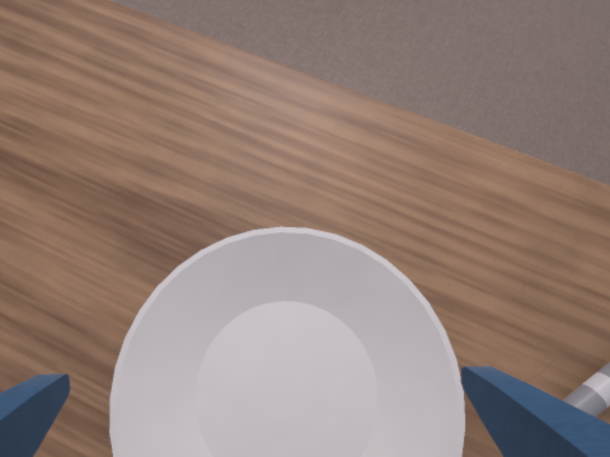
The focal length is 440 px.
Tell me the distance from the camera to the plate at (286, 357).
(1) 8.8 inches
(2) 19.4 inches
Answer: 1
what depth is the point at (306, 368) at
(1) 5.9 inches
(2) 8.8 inches
Answer: 2
Range to the point at (41, 330)?
(1) 2.8 inches
(2) 5.0 inches
(3) 9.1 inches
Answer: 3
Okay, the point at (249, 335) versus the point at (595, 70): which one's closer to the camera?
(1) the point at (249, 335)
(2) the point at (595, 70)
Answer: 1
what is distance of the point at (540, 117) to the camera
(1) 49.5 inches
(2) 31.0 inches
Answer: 1
What's the distance to the point at (134, 28) from the camera position?
(1) 5.2 inches
(2) 2.4 inches
(3) 11.3 inches
Answer: 3
How much distance lies between the point at (540, 117) and the plate at (286, 357), point to point?
(1) 84.5 inches
(2) 30.3 inches
(3) 50.6 inches
(4) 18.1 inches
Answer: 3
How far away does the point at (407, 193) sit from the point where this was shot?
(1) 10.1 inches
(2) 3.3 inches
(3) 5.7 inches
Answer: 1
